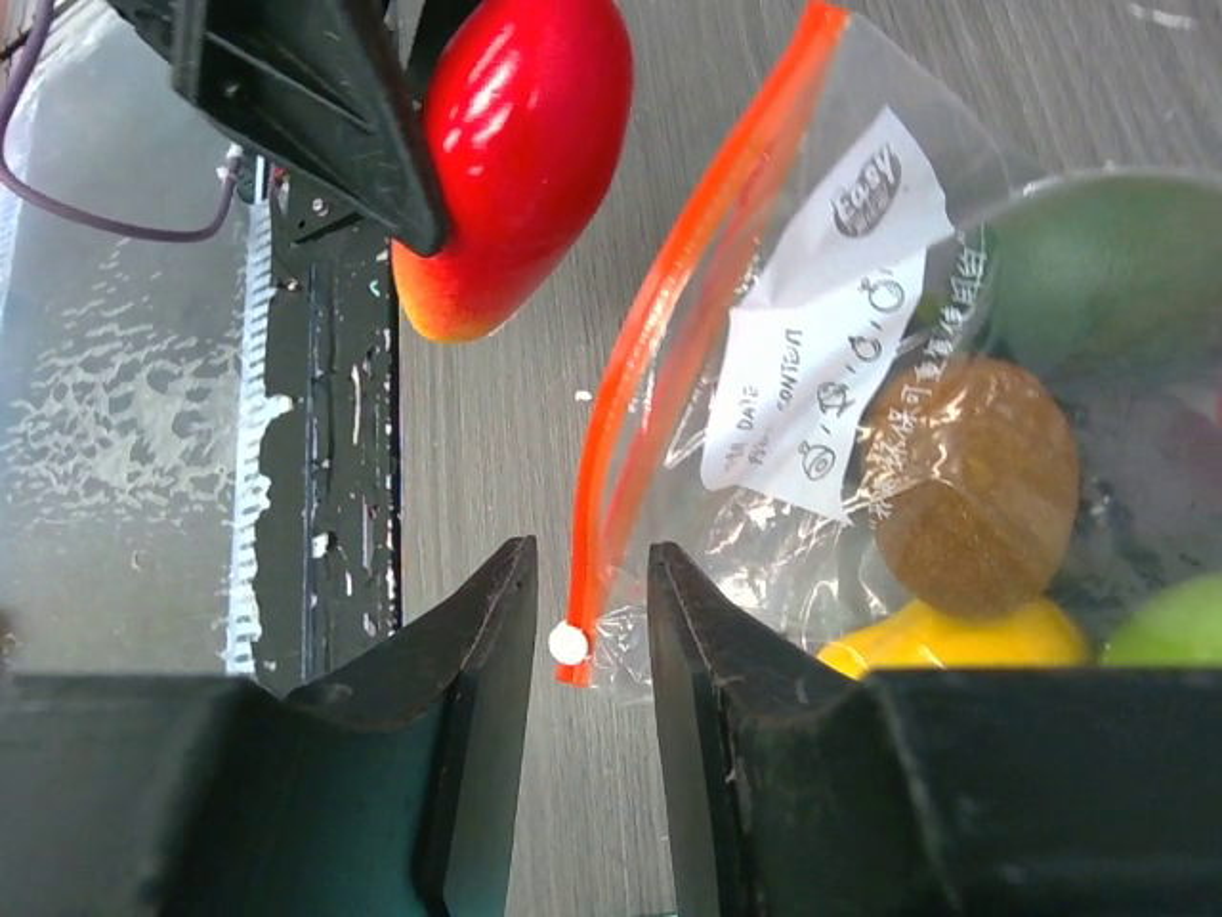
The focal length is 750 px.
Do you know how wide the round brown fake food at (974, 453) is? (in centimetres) 5.1 centimetres.
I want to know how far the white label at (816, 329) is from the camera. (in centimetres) 20.7 centimetres.
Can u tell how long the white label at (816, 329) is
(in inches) 4.7 inches.
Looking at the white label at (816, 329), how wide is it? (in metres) 0.043 metres.
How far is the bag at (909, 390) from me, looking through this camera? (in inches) 7.8 inches.
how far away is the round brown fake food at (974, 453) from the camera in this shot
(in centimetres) 18.9 centimetres.
